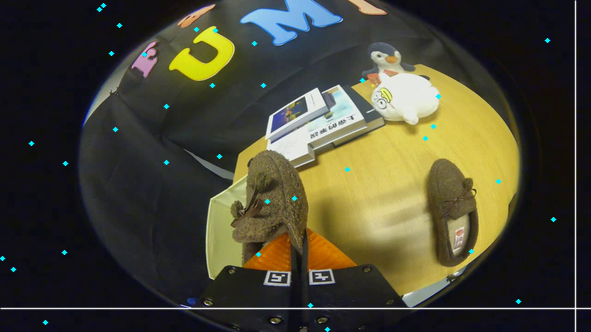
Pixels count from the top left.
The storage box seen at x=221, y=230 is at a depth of 318 millimetres.
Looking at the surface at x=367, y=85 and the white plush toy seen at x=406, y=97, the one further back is the surface at x=367, y=85.
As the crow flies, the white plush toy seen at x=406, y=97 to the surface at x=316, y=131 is 264 millimetres.
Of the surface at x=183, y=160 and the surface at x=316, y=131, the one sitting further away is the surface at x=183, y=160.
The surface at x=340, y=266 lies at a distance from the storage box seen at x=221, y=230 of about 342 millimetres.
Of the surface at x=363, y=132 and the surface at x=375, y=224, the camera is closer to the surface at x=375, y=224.
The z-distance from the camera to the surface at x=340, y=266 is 78 millimetres.
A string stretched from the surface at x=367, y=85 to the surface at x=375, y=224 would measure 597 millimetres.
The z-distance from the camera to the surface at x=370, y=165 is 337 millimetres.
